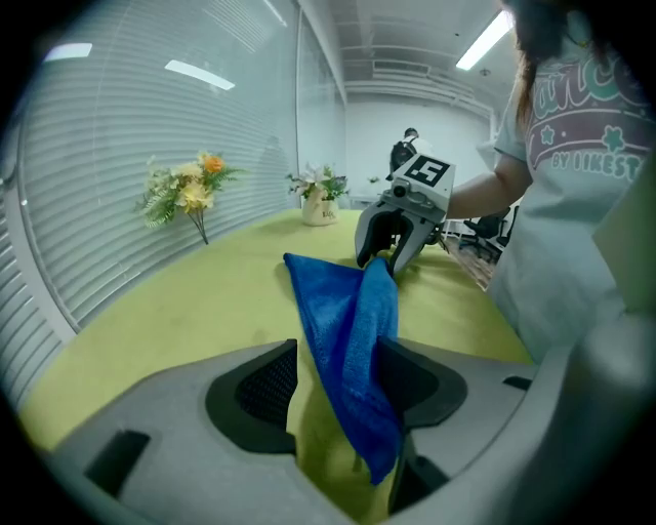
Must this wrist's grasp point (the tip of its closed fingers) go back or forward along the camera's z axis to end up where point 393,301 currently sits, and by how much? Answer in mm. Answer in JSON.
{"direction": "forward", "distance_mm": 23}

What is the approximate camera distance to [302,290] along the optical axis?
0.184 metres

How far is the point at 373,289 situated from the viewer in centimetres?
14.1

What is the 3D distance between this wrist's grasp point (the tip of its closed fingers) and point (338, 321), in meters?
0.031

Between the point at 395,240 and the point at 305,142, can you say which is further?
the point at 305,142

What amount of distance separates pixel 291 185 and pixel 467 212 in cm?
47.9

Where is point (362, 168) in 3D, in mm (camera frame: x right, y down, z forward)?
(535, -1695, 2516)

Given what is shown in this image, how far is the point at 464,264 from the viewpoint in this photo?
1.819 meters

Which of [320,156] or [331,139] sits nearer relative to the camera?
[320,156]

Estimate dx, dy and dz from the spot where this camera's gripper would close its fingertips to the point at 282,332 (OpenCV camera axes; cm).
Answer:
(-5.6, 1.4, 2.8)

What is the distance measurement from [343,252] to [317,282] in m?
0.114

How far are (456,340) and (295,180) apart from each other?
1.689 ft

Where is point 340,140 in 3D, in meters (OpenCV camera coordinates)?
(0.124, -1.846, 1.992)

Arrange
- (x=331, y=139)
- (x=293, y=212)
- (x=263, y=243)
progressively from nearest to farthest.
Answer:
(x=263, y=243)
(x=293, y=212)
(x=331, y=139)

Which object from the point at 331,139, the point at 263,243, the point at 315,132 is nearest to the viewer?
the point at 263,243

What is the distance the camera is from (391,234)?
252mm

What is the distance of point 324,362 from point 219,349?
9.8 cm

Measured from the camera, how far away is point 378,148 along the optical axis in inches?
91.47

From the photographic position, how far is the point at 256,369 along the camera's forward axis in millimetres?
54

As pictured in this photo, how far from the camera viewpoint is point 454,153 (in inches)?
80.45

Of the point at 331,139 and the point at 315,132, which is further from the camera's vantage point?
the point at 331,139

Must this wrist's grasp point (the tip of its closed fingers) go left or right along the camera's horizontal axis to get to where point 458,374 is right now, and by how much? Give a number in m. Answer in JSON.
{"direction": "right", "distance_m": 0.040}

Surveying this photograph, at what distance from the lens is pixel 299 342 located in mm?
128

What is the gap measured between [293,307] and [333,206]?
394 mm

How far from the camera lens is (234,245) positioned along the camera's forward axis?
342 mm

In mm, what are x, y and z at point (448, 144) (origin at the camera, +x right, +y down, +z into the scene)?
(2121, -2176, 2018)

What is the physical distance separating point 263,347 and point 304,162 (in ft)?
3.772
